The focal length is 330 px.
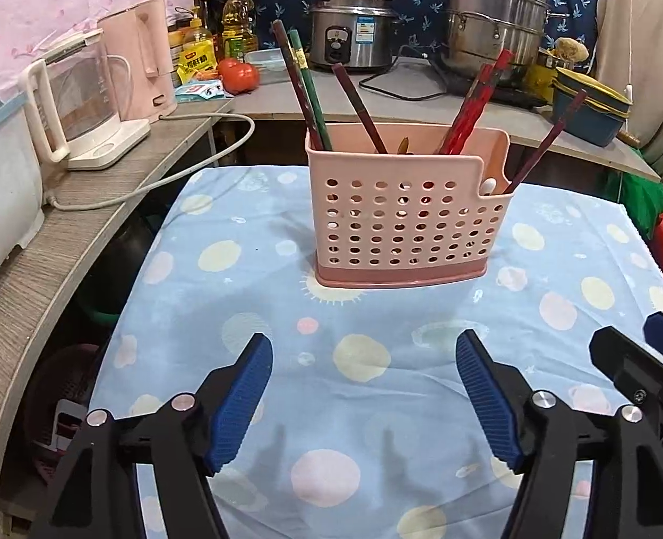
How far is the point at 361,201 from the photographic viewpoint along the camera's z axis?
10.08 inches

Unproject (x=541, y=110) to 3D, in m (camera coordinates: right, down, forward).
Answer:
(0.578, -0.438, 0.690)

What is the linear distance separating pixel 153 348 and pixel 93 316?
1.179 ft

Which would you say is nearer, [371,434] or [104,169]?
[371,434]

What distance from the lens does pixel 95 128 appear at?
38.9 centimetres

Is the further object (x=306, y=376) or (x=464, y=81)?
(x=464, y=81)

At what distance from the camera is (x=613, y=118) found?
1.570 feet

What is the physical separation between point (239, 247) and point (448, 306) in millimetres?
238

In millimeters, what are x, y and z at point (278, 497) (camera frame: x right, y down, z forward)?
(-42, 164, 192)

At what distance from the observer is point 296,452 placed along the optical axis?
217mm

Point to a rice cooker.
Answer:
(351, 33)

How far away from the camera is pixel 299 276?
337 mm

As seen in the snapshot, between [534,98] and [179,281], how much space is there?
2.880ft

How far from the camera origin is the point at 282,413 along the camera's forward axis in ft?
0.78

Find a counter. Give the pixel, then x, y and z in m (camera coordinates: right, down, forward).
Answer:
(414, 112), at (0.163, -0.312, 0.584)

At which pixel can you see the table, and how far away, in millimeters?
[371,413], 238 millimeters

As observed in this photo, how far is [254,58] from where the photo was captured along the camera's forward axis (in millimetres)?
693

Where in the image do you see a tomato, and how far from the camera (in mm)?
(239, 75), 639 mm

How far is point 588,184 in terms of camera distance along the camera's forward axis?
0.68 metres

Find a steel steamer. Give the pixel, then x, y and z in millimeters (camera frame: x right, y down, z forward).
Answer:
[494,27], at (363, -552, 526)

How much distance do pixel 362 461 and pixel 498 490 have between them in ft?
0.35

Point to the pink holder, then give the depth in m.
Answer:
(405, 213), 0.265 m

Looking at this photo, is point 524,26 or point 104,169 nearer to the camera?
point 104,169
